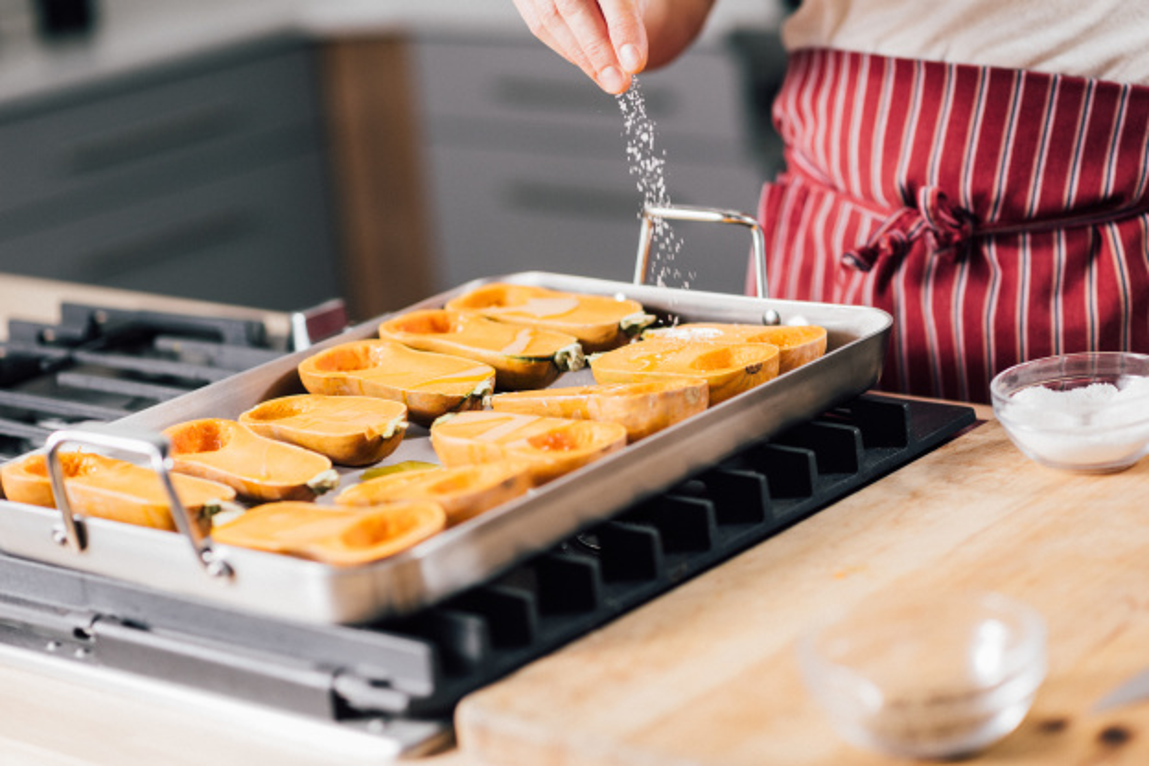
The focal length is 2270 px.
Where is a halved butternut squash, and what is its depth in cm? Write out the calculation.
Pixel: (334, 531)
Endpoints: (212, 533), (442, 527)
Size in pixels = √((442 - 212)² + (533 - 527)²) = 230 px
True size ≈ 11.9 cm
Distance = focal length · true size / size in pixels = 2270 · 11.9 / 230 = 117.4 cm
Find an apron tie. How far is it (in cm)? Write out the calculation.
Pixel: (916, 227)
Endpoints: (842, 258), (969, 212)
Size in pixels = √((969 - 842)² + (258 - 212)²) = 135 px
True size ≈ 9.1 cm
Distance = focal length · true size / size in pixels = 2270 · 9.1 / 135 = 153.0 cm
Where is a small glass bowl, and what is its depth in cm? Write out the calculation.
Pixel: (927, 673)
Endpoints: (805, 682), (1044, 663)
Size in pixels = √((1044 - 805)² + (682 - 663)²) = 240 px
True size ≈ 11.5 cm
Distance = focal length · true size / size in pixels = 2270 · 11.5 / 240 = 108.8 cm
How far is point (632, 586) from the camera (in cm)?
119.4
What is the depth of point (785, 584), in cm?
120.2
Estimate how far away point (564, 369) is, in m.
1.383
